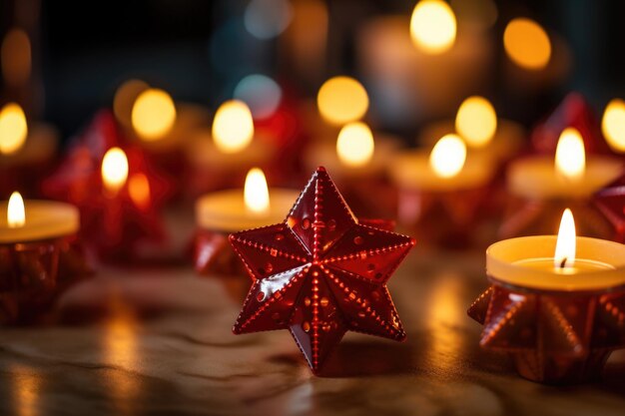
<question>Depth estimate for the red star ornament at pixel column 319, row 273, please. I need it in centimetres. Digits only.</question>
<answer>41</answer>
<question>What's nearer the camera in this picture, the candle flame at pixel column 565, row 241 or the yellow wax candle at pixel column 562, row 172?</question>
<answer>candle flame</answer>
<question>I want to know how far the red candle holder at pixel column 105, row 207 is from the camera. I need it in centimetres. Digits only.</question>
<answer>52</answer>
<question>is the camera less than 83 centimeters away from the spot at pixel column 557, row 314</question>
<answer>Yes</answer>
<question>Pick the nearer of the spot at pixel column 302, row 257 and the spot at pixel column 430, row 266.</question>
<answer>spot at pixel column 302, row 257</answer>
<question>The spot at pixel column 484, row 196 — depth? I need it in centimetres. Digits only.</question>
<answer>54</answer>
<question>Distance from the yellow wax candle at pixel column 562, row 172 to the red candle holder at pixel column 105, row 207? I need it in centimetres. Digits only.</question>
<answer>17</answer>
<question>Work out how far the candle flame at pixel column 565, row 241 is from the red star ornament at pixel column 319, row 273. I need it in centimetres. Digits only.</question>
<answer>7</answer>
